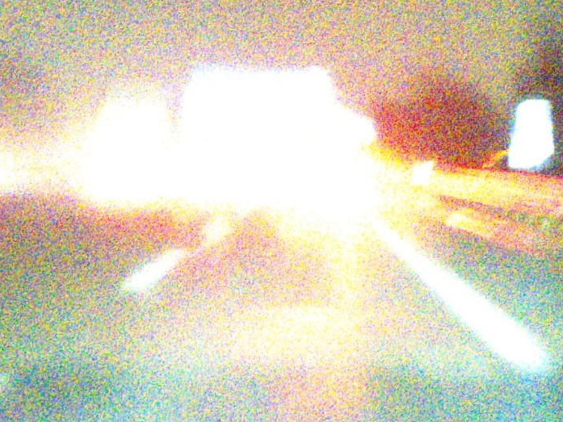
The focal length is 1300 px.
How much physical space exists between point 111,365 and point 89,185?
48.8 m

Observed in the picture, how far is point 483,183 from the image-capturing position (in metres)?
39.4

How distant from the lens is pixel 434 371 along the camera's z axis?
375 inches

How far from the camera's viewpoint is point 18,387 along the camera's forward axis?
8.88m

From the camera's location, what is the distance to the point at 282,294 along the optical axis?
1489 centimetres

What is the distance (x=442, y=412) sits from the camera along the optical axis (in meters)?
7.96

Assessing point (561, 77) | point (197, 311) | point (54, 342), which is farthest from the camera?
point (561, 77)

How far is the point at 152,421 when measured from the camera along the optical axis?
7.74 m

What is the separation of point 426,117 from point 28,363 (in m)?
30.2

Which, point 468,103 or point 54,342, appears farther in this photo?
point 468,103

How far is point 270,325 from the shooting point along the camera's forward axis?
1203cm

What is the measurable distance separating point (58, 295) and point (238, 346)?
417 centimetres

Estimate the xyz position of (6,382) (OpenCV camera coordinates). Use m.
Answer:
(-1.87, 1.11, 9.00)

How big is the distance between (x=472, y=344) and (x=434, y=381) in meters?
1.54

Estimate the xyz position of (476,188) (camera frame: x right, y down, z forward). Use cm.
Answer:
(588, -65, 3910)

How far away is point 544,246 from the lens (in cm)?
3888

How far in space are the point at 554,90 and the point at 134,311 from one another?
90.4 feet

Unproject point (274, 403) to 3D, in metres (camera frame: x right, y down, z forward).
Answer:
(-0.04, 1.16, 8.36)

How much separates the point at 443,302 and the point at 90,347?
4880 mm

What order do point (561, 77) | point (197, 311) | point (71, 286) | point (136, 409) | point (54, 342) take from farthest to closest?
point (561, 77), point (71, 286), point (197, 311), point (54, 342), point (136, 409)

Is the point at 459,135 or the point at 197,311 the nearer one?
the point at 197,311

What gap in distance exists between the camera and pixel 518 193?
38.9 m
